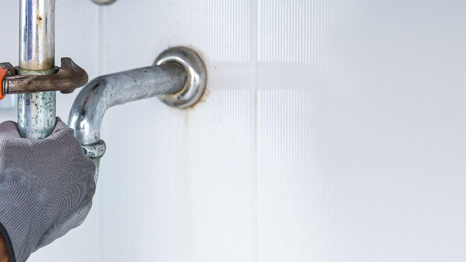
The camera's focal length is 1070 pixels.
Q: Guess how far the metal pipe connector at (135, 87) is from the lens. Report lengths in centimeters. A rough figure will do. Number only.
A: 103
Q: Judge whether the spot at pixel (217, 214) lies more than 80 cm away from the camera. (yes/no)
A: Yes
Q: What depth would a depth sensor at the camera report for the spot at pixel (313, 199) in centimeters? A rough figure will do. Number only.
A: 103
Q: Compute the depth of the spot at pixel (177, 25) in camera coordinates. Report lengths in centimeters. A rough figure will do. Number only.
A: 110
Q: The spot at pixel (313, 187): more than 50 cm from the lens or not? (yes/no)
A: Yes
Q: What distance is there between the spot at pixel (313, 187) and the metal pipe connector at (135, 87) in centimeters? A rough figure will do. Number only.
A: 20
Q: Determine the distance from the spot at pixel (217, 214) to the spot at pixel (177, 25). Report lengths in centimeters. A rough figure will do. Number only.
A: 20
